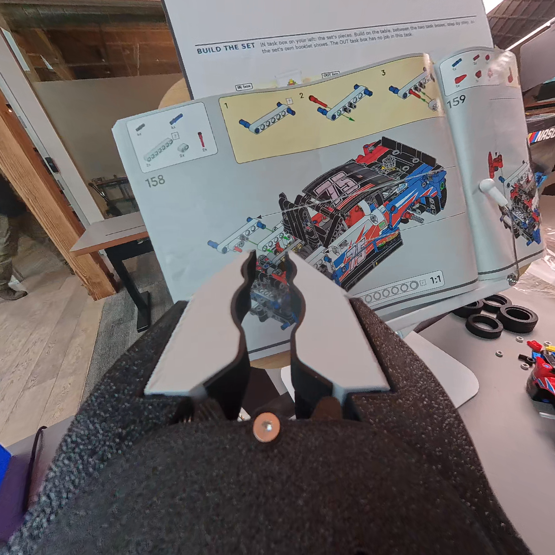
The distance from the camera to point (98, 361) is 143.4 cm.
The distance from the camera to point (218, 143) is 16.5 cm.
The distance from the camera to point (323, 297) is 9.7 cm.
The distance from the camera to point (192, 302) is 9.4 cm.
